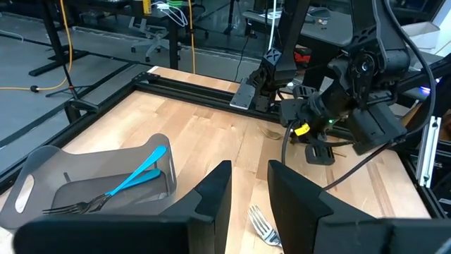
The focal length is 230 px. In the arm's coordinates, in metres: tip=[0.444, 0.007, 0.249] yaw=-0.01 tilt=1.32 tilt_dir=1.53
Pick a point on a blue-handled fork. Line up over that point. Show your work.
Blue-handled fork: pixel (134, 179)
Going straight down, the gripper lands: below the image
Offset right in the image ≈ -0.138 m
Offset up in the image ≈ 0.183 m
Image right, in the arm's axes = (cos(yaw), sin(yaw)) = (cos(-0.01), sin(-0.01)) = (1.000, -0.010)
Image up, in the arm's axes = (-sin(yaw), cos(yaw)) = (0.010, 1.000)
Move = offset right × image right + offset up × image up = -0.138 × (1.000, -0.010) + 0.183 × (0.010, 1.000) = (-0.136, 0.184) m
New position = tip + move = (0.444, 0.007) + (-0.136, 0.184) = (0.308, 0.191) m
Length of the move = √((-0.136)² + 0.184²) = 0.229 m
Lined up before the move (within 0.02 m)? 0.229 ≥ 0.02, so no
